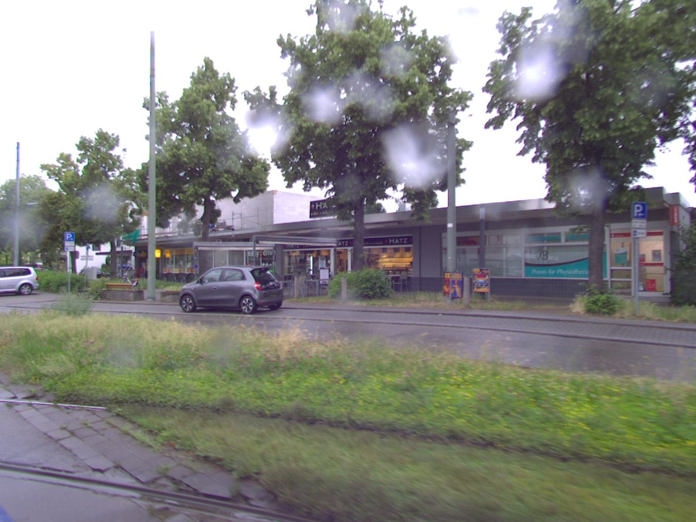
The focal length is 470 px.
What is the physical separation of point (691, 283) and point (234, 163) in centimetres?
2044

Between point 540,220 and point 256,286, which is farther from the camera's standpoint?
point 540,220

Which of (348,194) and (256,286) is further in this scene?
(348,194)

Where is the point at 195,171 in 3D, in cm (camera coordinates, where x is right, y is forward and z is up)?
(-797, 2460, 454)

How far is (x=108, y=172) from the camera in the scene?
117ft

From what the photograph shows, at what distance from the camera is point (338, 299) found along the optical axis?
18414 mm

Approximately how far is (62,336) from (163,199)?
59.7 feet

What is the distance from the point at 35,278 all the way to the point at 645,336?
99.5ft

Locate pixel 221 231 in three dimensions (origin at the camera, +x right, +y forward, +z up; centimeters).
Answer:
(-919, 3408, 204)

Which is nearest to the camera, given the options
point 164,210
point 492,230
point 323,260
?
point 492,230

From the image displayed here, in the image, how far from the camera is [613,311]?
12.5m

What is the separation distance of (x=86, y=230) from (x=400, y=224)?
84.9 ft

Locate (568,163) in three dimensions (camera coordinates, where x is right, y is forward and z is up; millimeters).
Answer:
(5623, 12034, 2426)

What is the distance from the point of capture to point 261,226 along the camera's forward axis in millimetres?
31999

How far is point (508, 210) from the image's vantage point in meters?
19.2

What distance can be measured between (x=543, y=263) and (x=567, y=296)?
1.65 metres

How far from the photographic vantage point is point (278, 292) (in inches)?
619

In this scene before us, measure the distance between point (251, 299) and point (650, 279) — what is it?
1429 centimetres

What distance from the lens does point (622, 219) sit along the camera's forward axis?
17758 millimetres

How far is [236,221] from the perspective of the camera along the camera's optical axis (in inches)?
1341

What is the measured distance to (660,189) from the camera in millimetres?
15687

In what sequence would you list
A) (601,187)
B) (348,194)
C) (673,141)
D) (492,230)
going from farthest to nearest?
(492,230) > (348,194) > (673,141) > (601,187)

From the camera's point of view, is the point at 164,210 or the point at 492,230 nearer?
the point at 492,230
